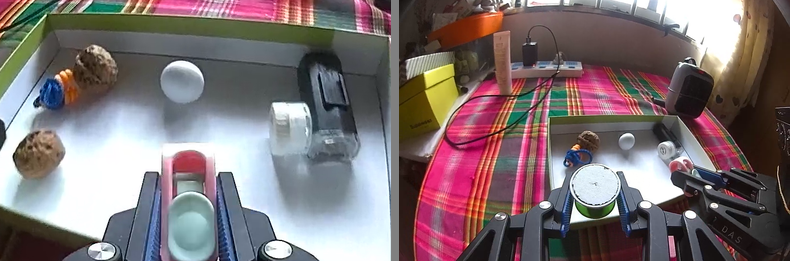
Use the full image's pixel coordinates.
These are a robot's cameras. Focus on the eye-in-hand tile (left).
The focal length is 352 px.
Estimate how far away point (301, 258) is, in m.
0.075
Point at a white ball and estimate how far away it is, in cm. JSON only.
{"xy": [182, 81], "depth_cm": 20.2}
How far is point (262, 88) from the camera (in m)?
0.215
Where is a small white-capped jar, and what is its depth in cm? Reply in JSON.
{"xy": [290, 127], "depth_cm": 16.5}
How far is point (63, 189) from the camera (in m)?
0.182
